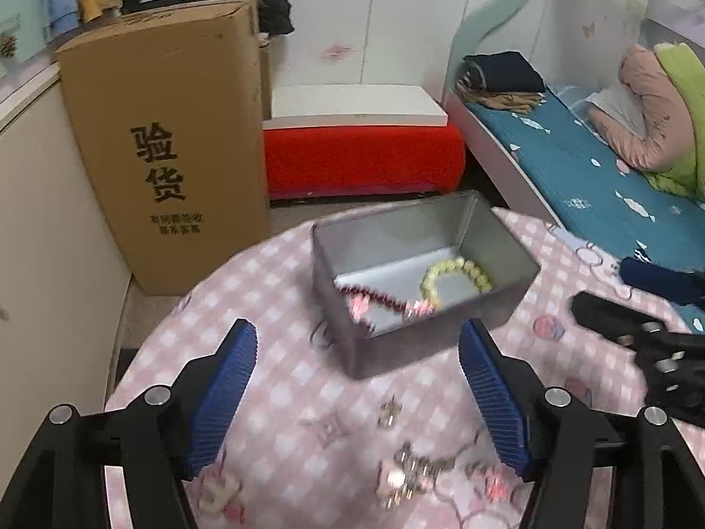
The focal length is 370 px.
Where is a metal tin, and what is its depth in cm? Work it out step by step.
Location: (386, 250)
Edges: (405, 202), (447, 347)
Apparent size = √((447 - 405)² + (347 - 202)²) = 151 px
True size ≈ 11.3 cm
Depth = focal length × true size / apparent size = 370 × 11.3 / 151 = 27.7 cm
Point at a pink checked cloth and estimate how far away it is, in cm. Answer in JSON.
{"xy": [292, 518], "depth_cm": 16.6}
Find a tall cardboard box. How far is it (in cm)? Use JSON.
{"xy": [160, 91], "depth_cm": 64.5}
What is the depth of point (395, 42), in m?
1.37
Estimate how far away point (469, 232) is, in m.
0.32
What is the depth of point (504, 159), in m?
1.15
